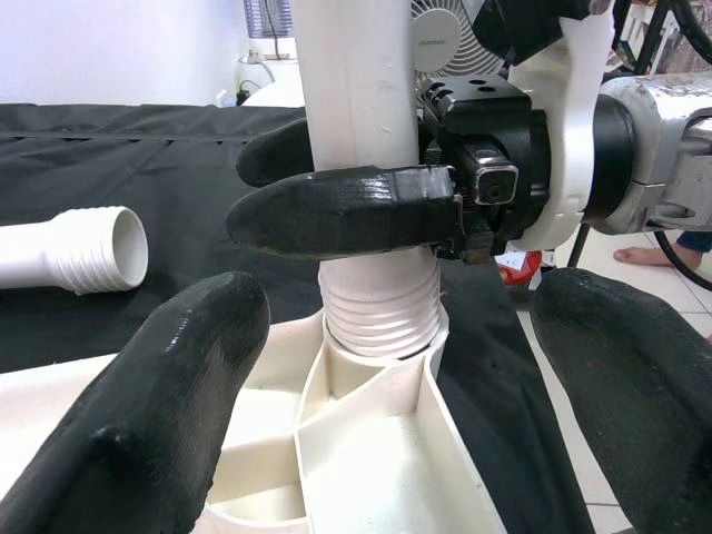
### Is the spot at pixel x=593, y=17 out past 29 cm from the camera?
No

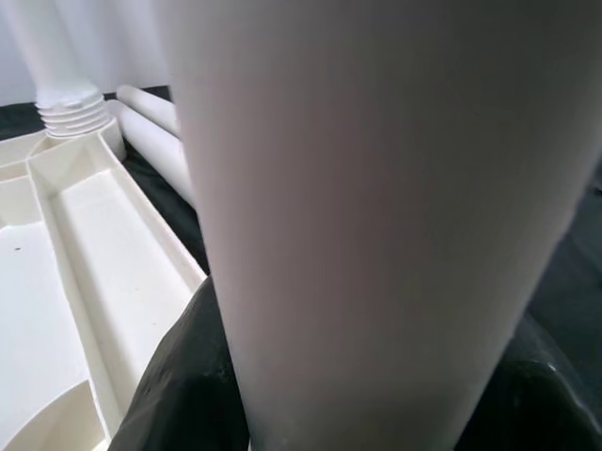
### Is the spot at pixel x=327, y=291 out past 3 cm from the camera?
Yes

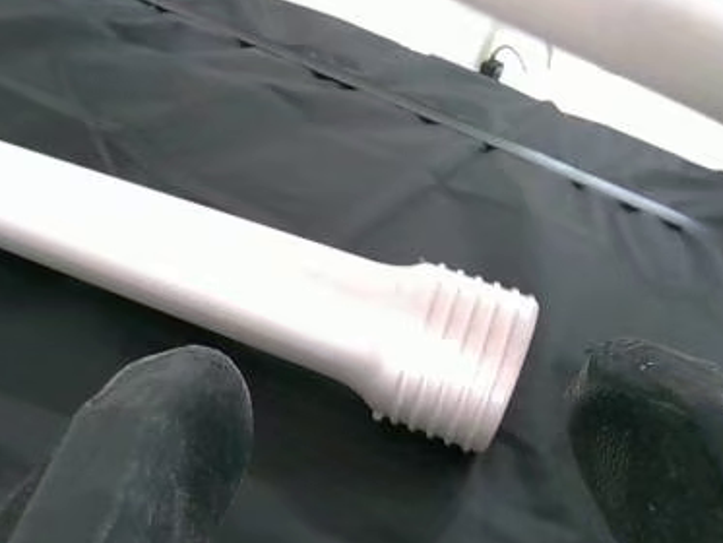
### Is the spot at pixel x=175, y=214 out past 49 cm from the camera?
No

